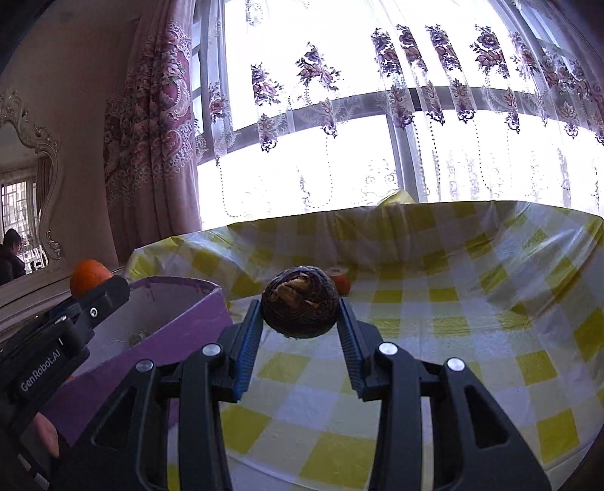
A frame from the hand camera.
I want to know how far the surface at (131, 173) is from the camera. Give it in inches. 27.0 inches
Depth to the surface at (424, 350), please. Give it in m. 0.259 metres
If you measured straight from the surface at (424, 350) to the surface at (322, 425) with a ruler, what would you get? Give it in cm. 16.6 centimetres
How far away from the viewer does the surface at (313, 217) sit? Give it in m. 0.600 metres
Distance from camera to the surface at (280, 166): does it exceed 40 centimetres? yes
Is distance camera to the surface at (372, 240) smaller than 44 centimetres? no
